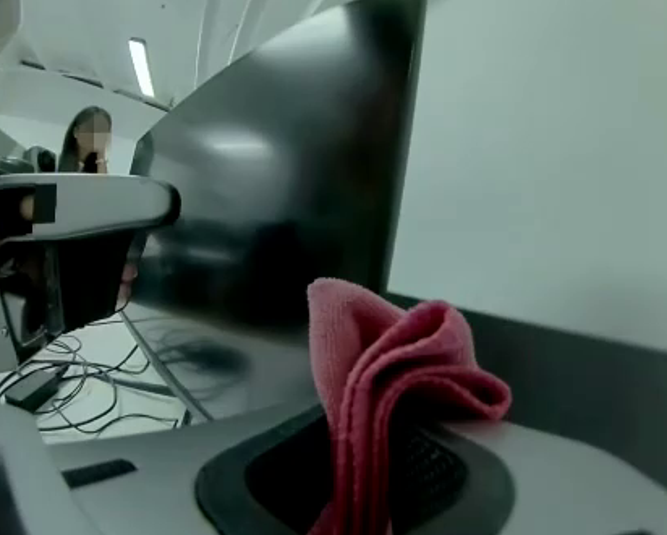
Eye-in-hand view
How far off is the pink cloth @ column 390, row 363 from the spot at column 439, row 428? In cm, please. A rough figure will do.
3 cm
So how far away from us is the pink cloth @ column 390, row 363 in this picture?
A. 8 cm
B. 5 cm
A
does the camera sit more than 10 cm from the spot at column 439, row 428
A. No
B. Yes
A
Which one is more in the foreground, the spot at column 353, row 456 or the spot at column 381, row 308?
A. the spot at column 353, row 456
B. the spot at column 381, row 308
A
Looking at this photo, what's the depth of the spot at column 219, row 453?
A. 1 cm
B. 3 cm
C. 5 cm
C
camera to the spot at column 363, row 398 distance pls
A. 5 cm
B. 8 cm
B
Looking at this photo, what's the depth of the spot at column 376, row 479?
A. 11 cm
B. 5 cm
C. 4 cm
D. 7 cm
D
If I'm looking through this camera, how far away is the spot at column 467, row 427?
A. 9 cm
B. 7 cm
B
